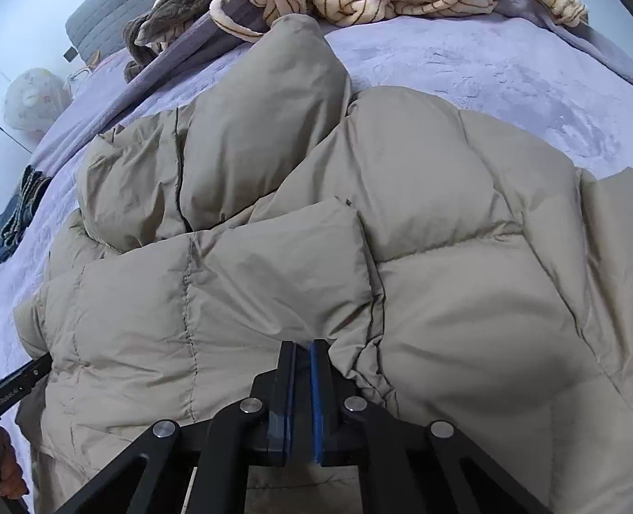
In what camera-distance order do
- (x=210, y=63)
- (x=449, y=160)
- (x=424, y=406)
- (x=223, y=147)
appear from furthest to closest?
(x=210, y=63), (x=223, y=147), (x=449, y=160), (x=424, y=406)

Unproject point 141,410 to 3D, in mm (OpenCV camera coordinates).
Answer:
(-83, 72, 100)

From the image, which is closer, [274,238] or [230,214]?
[274,238]

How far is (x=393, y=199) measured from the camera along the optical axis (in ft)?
0.355

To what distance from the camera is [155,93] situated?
341mm

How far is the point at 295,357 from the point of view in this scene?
96 mm

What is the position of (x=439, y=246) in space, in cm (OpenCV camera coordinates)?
(4.7, -0.5, 9.9)

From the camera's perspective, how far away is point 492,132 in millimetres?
112

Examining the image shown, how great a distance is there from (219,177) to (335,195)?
6.0cm

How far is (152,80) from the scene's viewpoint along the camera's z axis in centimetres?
32.4

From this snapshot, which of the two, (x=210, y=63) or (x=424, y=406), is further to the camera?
(x=210, y=63)

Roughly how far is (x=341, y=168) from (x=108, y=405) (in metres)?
0.169

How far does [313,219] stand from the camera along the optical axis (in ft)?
0.363

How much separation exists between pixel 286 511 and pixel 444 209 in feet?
0.425

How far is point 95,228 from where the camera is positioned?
14.9 cm

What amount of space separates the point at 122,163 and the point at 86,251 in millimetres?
78

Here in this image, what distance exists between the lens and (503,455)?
2.43 inches

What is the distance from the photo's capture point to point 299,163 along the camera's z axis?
0.129 meters

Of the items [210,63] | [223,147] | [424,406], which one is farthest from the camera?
[210,63]

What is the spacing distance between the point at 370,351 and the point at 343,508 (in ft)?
0.196

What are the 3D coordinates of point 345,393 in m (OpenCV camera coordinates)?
(0.009, 0.042, 0.078)

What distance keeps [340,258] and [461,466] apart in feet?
0.258
